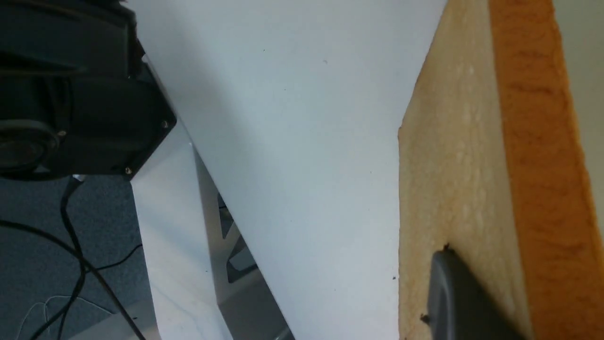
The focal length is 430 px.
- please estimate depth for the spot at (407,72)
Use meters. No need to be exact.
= 0.28
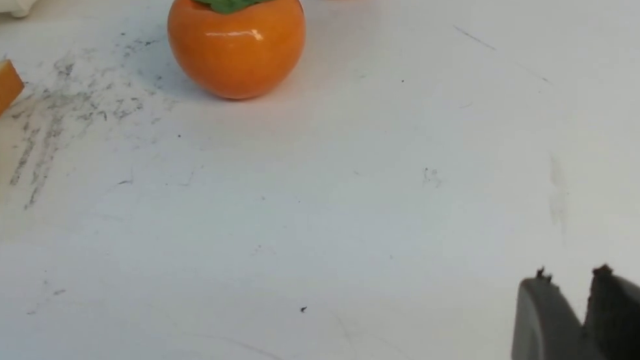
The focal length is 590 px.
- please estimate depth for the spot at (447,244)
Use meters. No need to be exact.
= 0.28
